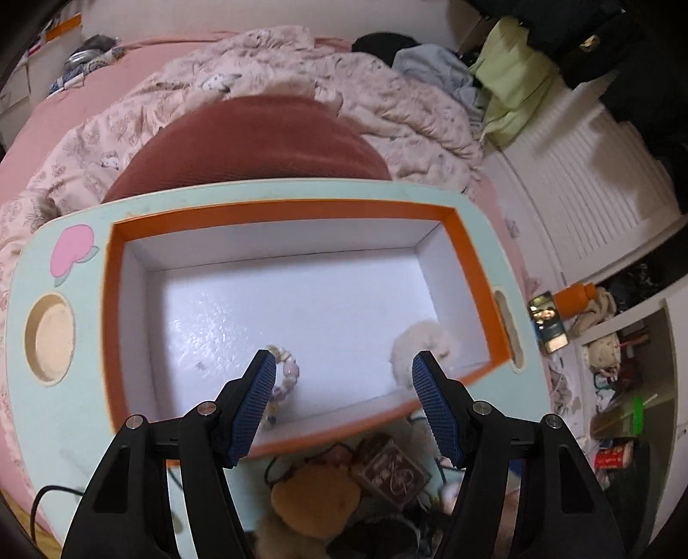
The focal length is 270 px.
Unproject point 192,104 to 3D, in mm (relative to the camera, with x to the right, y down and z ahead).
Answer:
(-249, -307, 308)

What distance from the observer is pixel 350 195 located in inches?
9.88

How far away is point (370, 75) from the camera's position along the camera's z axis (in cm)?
69.3

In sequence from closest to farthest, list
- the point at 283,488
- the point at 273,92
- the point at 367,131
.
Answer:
the point at 283,488
the point at 273,92
the point at 367,131

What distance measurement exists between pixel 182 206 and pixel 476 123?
1017 millimetres

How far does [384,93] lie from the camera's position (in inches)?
26.03

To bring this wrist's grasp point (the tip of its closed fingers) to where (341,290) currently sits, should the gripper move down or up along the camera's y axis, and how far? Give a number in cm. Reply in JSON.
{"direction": "up", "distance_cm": 3.4}

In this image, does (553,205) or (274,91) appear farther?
(553,205)

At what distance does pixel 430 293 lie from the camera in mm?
235

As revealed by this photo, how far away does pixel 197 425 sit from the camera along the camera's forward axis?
0.06 meters

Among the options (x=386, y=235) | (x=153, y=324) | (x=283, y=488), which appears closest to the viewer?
(x=283, y=488)

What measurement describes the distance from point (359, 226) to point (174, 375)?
167 mm

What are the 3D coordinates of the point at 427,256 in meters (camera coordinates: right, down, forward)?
(0.078, -0.030, 0.234)

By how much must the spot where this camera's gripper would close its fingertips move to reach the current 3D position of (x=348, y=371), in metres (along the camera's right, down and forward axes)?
(0.005, 0.025, 0.055)

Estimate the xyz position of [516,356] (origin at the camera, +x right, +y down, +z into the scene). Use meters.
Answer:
(0.204, 0.079, 0.255)

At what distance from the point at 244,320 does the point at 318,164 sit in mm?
172

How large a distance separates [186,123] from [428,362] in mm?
311

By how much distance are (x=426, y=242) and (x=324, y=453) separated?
0.20 m

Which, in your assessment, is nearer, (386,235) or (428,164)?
(386,235)

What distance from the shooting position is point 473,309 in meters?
0.19

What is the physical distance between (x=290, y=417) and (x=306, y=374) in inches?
1.26

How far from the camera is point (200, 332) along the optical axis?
0.529 ft

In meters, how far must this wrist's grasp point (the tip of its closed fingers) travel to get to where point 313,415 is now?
0.07

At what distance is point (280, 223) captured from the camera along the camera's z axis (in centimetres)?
16.1

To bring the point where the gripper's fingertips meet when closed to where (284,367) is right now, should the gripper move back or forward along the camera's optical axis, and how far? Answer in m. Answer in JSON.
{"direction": "forward", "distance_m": 0.041}

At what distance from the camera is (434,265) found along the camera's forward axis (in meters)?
0.23
